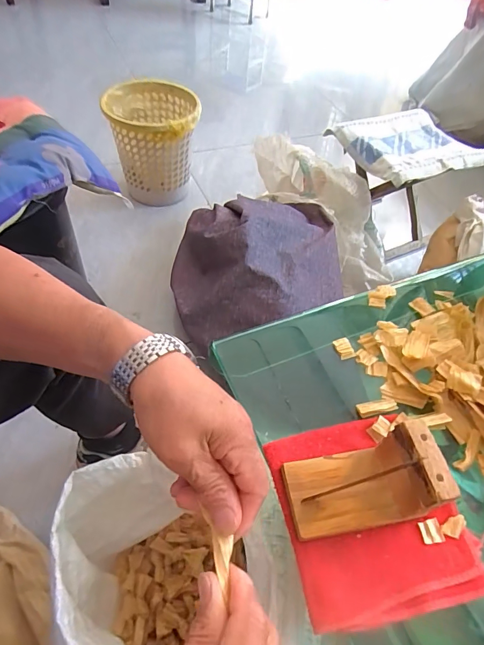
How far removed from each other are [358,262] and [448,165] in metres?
0.37

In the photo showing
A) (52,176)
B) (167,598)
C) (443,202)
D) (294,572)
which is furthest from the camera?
(443,202)

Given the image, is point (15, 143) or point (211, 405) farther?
point (15, 143)

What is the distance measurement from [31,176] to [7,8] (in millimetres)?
2023

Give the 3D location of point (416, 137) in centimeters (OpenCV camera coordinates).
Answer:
(48.1, -51.0, 109.2)

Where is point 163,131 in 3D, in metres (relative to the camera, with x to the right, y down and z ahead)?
(-0.191, -0.466, 0.963)

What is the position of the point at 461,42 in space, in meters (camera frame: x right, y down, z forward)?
(0.956, -1.218, 1.721)

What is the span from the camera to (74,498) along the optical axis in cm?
49.3

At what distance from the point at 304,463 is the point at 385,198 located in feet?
3.85

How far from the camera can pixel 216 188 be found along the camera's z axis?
130.1cm

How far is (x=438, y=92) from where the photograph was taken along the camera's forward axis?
1720 mm

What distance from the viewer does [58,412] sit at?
504 mm

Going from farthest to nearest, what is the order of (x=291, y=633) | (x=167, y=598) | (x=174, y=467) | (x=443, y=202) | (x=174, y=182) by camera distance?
(x=443, y=202)
(x=174, y=182)
(x=167, y=598)
(x=291, y=633)
(x=174, y=467)

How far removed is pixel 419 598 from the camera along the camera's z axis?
305 mm

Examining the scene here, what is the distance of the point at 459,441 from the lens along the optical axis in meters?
0.39

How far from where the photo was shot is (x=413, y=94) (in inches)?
73.84

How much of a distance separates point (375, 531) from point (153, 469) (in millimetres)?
287

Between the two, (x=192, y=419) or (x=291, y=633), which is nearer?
(x=192, y=419)

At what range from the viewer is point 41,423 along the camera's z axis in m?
0.79

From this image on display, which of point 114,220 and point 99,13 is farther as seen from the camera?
point 99,13

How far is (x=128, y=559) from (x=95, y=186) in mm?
609

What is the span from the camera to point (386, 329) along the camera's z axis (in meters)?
0.45

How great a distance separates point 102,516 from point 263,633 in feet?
1.22
